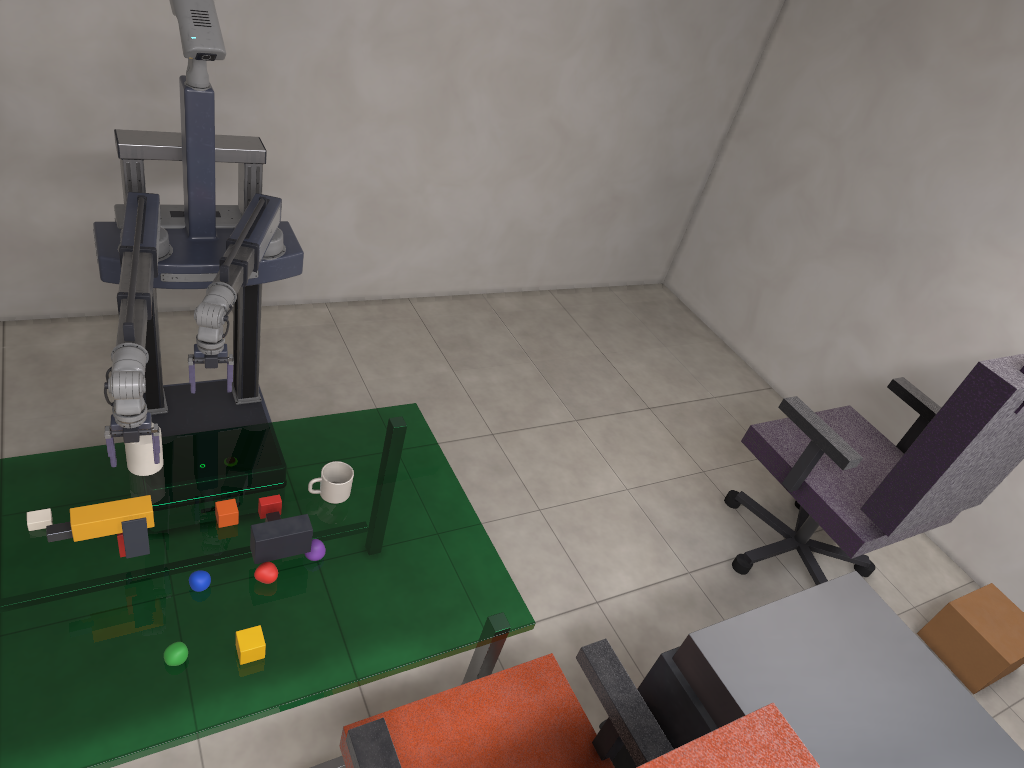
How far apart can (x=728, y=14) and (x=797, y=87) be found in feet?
1.87

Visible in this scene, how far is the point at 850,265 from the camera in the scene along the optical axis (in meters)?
3.96

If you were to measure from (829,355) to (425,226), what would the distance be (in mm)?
2425

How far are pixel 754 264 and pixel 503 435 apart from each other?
2.10 metres

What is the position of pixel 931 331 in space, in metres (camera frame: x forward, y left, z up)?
(3.610, -2.110, 0.264)

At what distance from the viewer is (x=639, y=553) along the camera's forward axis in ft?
10.40

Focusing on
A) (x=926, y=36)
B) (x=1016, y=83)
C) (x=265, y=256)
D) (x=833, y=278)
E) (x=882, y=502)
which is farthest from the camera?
(x=833, y=278)

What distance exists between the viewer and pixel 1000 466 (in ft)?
8.88

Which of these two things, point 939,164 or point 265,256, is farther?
point 939,164

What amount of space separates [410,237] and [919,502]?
2794 millimetres

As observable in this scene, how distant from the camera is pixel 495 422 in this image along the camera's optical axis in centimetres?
361.6

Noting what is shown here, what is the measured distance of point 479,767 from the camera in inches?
67.94

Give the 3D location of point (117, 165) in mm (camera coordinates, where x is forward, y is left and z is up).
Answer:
(3113, 1710, 947)

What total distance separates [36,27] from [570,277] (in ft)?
10.16

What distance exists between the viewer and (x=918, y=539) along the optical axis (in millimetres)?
3712

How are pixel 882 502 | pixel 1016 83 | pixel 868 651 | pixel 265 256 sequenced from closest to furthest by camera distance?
pixel 868 651 < pixel 265 256 < pixel 882 502 < pixel 1016 83

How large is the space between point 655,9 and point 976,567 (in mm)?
3278

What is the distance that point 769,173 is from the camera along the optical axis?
4.35 m

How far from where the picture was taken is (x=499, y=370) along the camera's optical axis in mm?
3964

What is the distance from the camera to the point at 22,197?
9.935ft

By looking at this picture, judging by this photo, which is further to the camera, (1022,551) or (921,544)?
(921,544)

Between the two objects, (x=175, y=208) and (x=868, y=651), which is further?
(x=175, y=208)

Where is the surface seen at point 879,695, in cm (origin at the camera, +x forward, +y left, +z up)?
(172.9, -88.5, -75.0)
